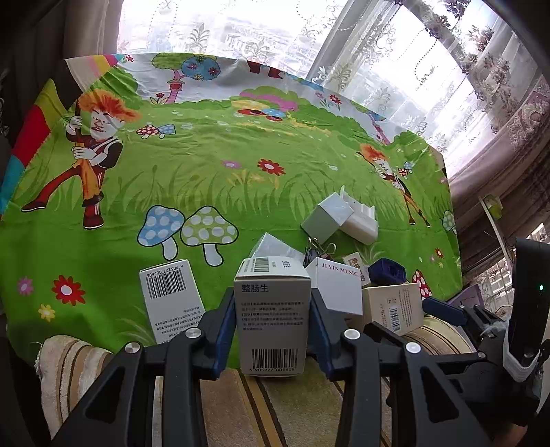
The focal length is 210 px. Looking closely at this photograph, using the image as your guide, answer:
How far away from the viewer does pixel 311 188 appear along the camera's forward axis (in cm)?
30.0

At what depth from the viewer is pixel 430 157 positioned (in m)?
0.442

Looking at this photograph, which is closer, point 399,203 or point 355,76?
point 399,203

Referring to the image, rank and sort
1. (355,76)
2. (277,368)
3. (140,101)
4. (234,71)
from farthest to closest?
(355,76), (234,71), (140,101), (277,368)

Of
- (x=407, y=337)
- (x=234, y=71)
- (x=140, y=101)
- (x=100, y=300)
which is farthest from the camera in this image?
(x=234, y=71)

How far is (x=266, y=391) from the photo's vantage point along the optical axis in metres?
0.111

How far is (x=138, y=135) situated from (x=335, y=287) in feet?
1.070

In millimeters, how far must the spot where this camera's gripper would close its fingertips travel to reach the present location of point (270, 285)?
29

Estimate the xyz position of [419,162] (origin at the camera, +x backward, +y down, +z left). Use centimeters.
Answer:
(-47.2, -21.7, -42.6)

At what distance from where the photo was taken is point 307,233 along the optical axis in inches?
9.97

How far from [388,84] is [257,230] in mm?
728

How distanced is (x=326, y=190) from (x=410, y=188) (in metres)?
0.324

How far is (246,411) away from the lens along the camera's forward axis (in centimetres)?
9.4

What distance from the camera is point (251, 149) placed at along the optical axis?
305 mm

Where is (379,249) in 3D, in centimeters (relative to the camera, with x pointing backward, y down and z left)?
(-28.7, 1.7, -16.1)

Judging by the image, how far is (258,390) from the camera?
110 mm

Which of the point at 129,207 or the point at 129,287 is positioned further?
the point at 129,207

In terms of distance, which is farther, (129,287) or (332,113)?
(332,113)

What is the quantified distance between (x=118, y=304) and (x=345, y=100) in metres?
0.742

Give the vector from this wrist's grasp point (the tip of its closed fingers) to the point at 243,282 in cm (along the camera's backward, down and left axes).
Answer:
(2.7, -1.3, 1.3)

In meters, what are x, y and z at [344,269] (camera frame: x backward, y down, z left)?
(-0.155, 0.024, -0.057)

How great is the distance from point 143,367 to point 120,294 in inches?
4.76

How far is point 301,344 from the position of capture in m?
0.106

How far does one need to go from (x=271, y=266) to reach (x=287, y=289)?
0.062ft

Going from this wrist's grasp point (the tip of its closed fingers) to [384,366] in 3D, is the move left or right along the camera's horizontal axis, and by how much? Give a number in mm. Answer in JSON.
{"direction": "right", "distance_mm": 43}

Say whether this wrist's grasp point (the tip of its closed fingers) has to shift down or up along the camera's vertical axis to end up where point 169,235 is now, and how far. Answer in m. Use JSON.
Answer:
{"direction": "up", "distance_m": 0.037}

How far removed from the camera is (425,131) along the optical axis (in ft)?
2.143
